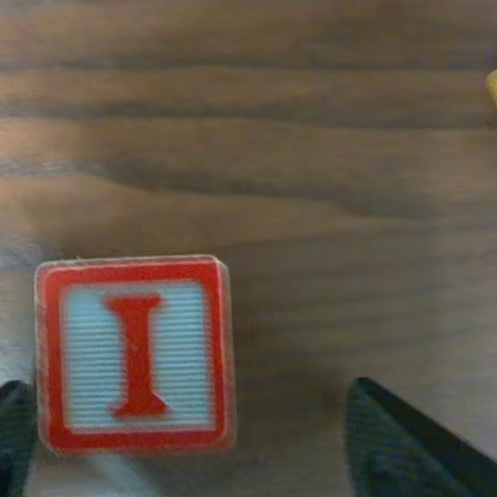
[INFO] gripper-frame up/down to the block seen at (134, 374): Up by 0.9 inches.
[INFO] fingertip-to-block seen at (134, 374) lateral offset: Left by 0.3 inches.
